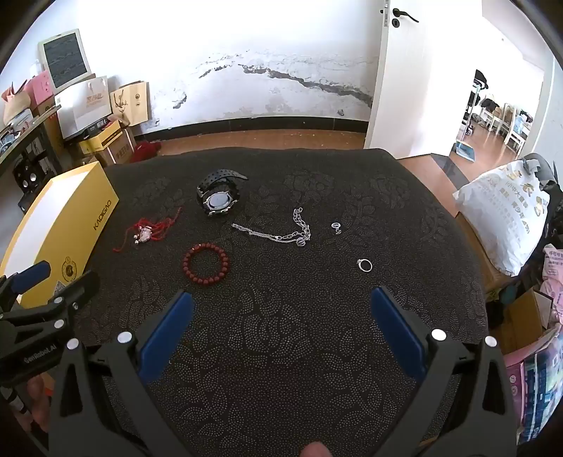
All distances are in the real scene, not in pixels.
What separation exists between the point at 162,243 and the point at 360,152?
46.2cm

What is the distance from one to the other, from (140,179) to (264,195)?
12.44 inches

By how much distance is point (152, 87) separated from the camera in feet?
3.809

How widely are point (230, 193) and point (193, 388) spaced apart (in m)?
0.291

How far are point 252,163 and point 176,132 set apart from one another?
1.496 meters

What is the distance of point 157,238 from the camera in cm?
30.8

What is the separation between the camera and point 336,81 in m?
1.228

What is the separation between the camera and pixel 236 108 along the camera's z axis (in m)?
1.396

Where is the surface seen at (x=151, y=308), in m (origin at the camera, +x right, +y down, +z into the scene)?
(-0.173, 0.103, 0.234)

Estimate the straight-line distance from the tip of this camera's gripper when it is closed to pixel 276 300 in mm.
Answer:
128

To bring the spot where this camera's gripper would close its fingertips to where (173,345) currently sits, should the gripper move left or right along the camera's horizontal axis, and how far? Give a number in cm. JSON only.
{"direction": "left", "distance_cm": 5.1}

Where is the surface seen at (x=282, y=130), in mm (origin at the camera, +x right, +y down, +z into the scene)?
(1, -750, 1508)

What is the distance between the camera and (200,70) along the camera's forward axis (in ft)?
3.712

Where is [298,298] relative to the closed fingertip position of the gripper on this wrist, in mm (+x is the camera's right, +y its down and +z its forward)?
(18, 45, 119)

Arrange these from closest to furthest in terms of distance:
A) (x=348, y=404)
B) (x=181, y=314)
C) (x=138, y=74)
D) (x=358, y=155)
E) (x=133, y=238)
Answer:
(x=181, y=314)
(x=348, y=404)
(x=133, y=238)
(x=358, y=155)
(x=138, y=74)

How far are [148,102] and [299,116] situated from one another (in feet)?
4.024

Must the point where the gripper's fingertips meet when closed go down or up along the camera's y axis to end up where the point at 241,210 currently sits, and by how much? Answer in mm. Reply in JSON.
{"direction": "up", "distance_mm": 68}

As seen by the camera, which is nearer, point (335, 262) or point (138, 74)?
point (335, 262)

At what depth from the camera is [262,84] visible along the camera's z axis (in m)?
1.260

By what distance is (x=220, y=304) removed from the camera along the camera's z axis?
9.55 inches

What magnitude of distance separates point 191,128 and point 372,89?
143.8 cm

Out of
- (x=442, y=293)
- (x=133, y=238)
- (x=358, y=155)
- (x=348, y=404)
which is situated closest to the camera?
(x=348, y=404)

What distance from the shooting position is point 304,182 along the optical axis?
38.8 centimetres

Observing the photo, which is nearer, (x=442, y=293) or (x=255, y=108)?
(x=442, y=293)

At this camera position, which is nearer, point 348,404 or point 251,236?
point 348,404

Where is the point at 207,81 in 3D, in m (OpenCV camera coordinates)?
(-0.536, -1.066, 1.209)

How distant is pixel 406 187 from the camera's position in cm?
38.6
